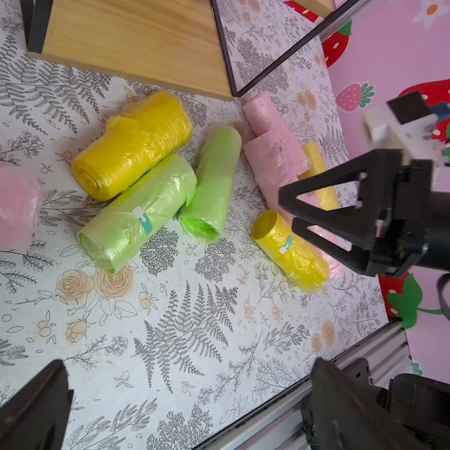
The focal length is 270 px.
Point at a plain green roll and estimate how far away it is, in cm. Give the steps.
Location: (211, 184)
Edges: (196, 240), (227, 126)
Size in the image = √((227 − 196)² + (240 − 126)²) = 118 px
Real size ≈ 15.4 cm
Distance from the camera = focal length × real size / size in the image = 270 × 15.4 / 118 = 35.2 cm
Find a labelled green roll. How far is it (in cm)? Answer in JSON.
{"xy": [139, 211], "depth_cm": 26.9}
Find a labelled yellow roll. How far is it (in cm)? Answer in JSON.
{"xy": [290, 249], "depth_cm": 39.1}
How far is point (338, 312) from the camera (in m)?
0.49
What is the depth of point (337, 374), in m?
0.08
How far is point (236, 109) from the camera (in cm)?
45.3
